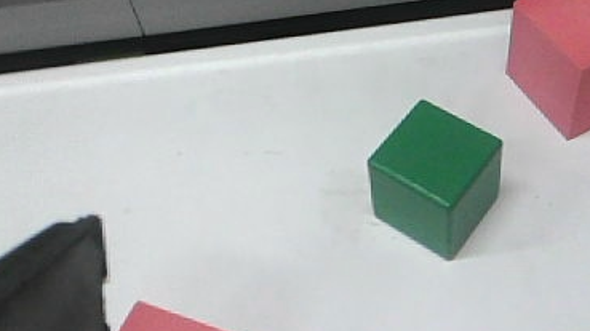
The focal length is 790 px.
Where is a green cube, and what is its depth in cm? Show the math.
Position in the image: (434, 173)
Opposite edges: (400, 231), (467, 121)
Span in pixels = √((467 − 400)² + (231 − 121)²) = 129 px
Actual span ≈ 6.6 cm
Depth = focal length × actual span ÷ span in pixels = 790 × 6.6 ÷ 129 = 40.4 cm
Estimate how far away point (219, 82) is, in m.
0.484
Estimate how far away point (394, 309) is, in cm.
38.3
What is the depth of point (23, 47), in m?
0.500
